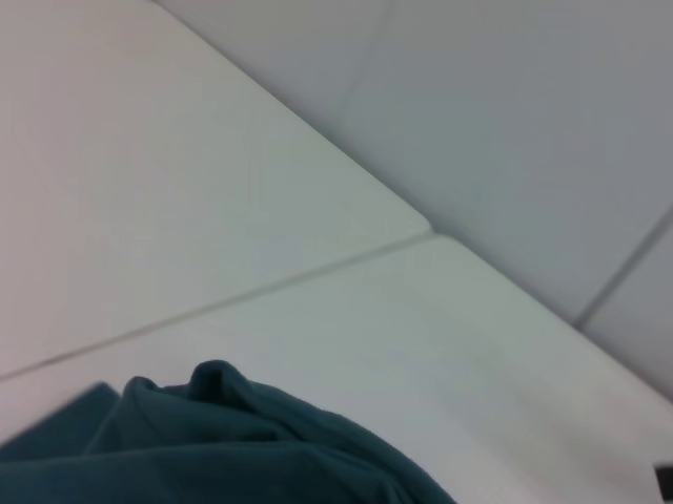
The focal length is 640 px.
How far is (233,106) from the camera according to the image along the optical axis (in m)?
0.757

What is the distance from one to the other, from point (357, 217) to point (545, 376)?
238 mm

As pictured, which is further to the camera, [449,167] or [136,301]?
[449,167]

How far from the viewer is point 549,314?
26.22 inches

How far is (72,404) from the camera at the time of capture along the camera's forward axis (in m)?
0.352

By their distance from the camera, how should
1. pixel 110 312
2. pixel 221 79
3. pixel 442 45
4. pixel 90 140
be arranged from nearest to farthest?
pixel 110 312
pixel 90 140
pixel 442 45
pixel 221 79

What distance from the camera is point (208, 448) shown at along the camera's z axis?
34.9cm

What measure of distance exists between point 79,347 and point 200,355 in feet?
0.243

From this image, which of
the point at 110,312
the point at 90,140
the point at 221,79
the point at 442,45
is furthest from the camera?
the point at 221,79

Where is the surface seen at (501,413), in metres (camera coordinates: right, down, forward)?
(0.133, 0.122, 0.501)

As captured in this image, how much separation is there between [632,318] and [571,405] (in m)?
0.138

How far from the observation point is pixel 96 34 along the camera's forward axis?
2.482 feet

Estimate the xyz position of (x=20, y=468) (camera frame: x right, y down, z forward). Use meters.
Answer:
(-0.149, 0.103, 0.312)

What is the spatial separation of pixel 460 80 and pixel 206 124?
0.892 ft

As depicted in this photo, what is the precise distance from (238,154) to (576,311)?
38.5 centimetres

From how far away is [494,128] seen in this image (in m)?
0.663

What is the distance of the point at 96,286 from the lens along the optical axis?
43.1cm

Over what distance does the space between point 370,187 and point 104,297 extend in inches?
15.21

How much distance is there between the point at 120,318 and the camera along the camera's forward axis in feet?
1.366

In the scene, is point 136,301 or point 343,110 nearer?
point 136,301

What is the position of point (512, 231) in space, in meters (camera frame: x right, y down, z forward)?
(0.195, -0.026, 0.683)

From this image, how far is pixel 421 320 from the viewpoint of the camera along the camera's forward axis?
1.838 feet

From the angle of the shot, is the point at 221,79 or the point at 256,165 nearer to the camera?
the point at 256,165
